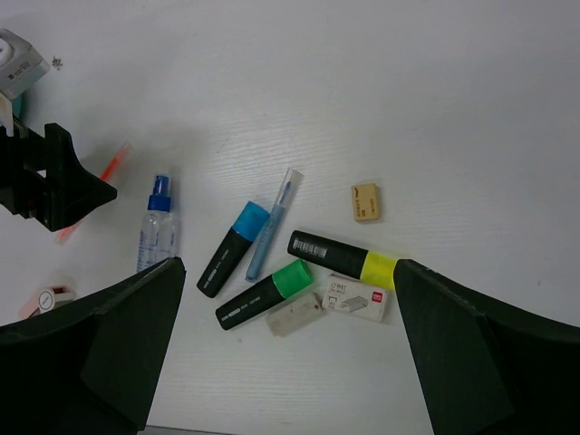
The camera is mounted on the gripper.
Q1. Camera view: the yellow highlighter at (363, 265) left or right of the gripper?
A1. Right.

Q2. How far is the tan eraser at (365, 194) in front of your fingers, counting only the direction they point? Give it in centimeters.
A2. 14.4 cm.

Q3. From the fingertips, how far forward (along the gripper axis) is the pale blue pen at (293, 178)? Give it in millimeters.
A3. 176 mm.

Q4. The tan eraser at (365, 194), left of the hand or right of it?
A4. Right.

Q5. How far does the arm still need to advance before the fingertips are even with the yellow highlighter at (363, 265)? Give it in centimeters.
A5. 9.1 cm.

